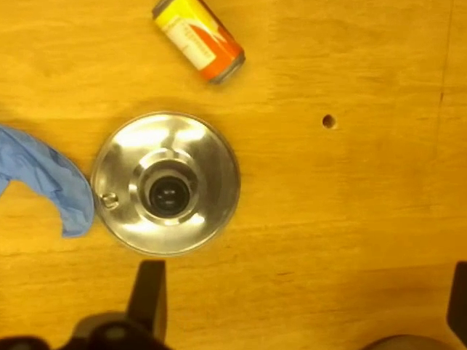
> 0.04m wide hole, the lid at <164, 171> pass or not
no
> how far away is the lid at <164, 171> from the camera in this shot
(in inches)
12.8in
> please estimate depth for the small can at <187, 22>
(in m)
0.295m
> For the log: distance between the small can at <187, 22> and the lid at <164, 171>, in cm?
8.7cm
